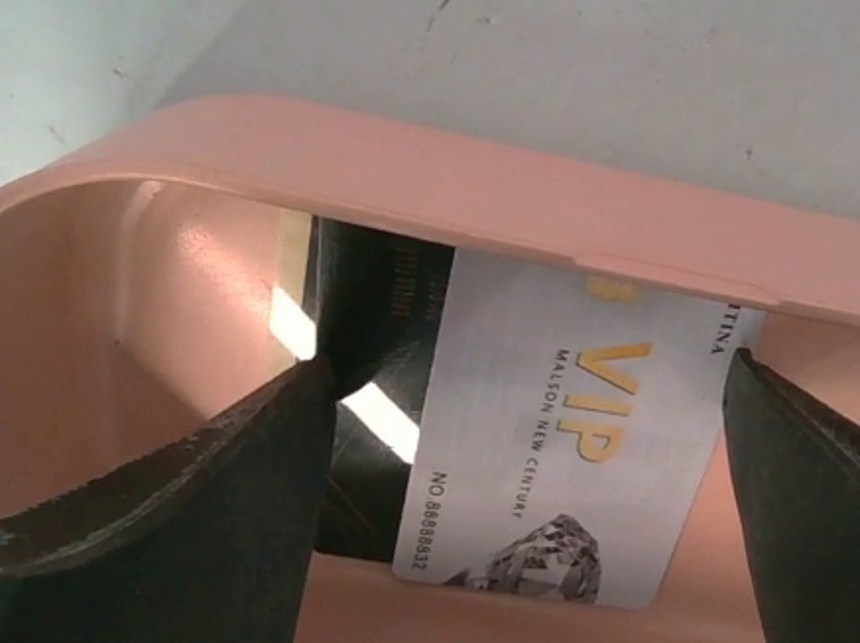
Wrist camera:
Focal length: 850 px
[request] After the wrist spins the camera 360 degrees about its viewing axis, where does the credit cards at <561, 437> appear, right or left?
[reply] right
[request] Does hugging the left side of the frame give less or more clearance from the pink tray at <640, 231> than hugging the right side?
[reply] more
